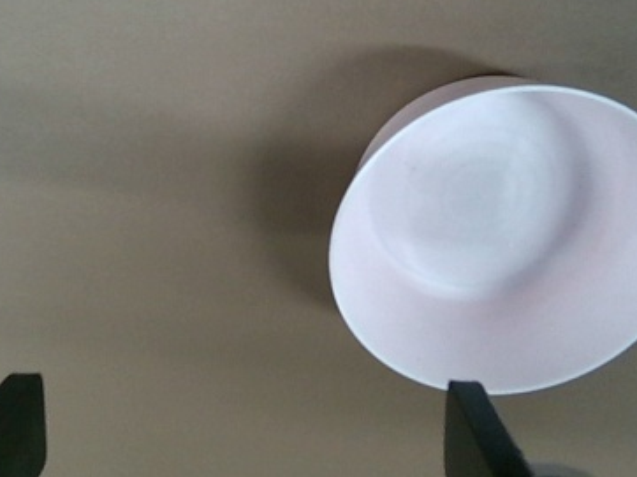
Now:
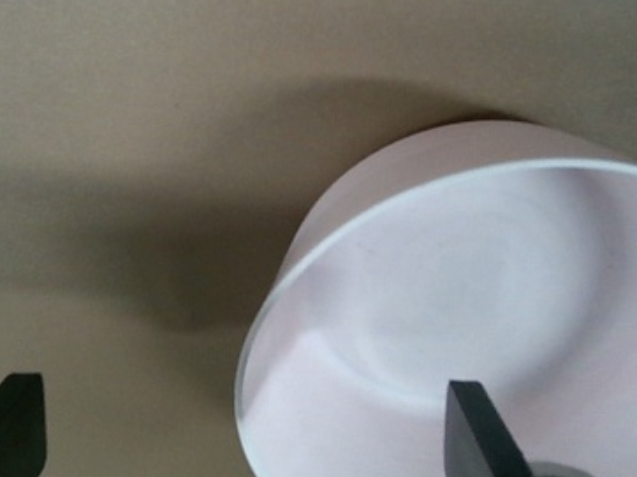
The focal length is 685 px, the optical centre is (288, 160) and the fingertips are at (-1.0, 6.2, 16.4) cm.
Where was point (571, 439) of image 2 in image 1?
[545, 316]
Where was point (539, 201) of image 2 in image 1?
[530, 131]
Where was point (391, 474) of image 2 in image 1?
[425, 331]
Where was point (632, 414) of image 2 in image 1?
[588, 296]
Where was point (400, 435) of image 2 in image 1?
[430, 308]
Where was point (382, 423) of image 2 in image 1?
[419, 300]
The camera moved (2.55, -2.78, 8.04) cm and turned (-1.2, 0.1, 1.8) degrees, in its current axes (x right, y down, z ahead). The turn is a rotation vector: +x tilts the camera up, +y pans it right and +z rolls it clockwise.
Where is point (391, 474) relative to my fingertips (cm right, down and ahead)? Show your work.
Same point in image 1: (425, 331)
Lens distortion: small
With the camera's turn undone = (425, 331) rotated by (1.2, -0.1, -1.8) degrees = (428, 311)
Shift in y = 311 - 474 = -163 px
Pixels from centre = 311 - 160 = 151 px
Depth = (focal length × move down - pixels from centre × move ahead) / shift = (685 × (-2.78) - 151 × 8.04) / (-163) = (-1904.3 - 1214.04) / (-163) = -3118.34 / (-163) = 19.1 cm
Right of the camera = (x - centre x) × depth / focal length = (391 - 288) × 19.1 / 685 = 2.9 cm
Down from the camera = (y - centre y) × depth / focal length = (474 - 160) × 19.1 / 685 = 8.8 cm
From the fingertips = (right, down, depth) - fingertips = (2.9, 8.8, 19.1) - (-1.0, 6.2, 16.4) = (3.9, 2.6, 2.7) cm
Between the fingers? no
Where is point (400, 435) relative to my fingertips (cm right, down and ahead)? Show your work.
Same point in image 1: (430, 308)
Lens distortion: small
With the camera's turn undone = (430, 308) rotated by (1.2, -0.1, -1.8) degrees = (432, 289)
Shift in y = 289 - 435 = -146 px
Pixels from centre = 289 - 160 = 129 px
Depth = (focal length × move down - pixels from centre × move ahead) / shift = (685 × (-2.78) - 129 × 8.04) / (-146) = (-1904.3 - 1037.16) / (-146) = -2941.46 / (-146) = 20.1 cm
Right of the camera = (x - centre x) × depth / focal length = (400 - 288) × 20.1 / 685 = 3.3 cm
Down from the camera = (y - centre y) × depth / focal length = (435 - 160) × 20.1 / 685 = 8.1 cm
From the fingertips = (right, down, depth) - fingertips = (3.3, 8.1, 20.1) - (-1.0, 6.2, 16.4) = (4.3, 1.9, 3.7) cm
Between the fingers? no
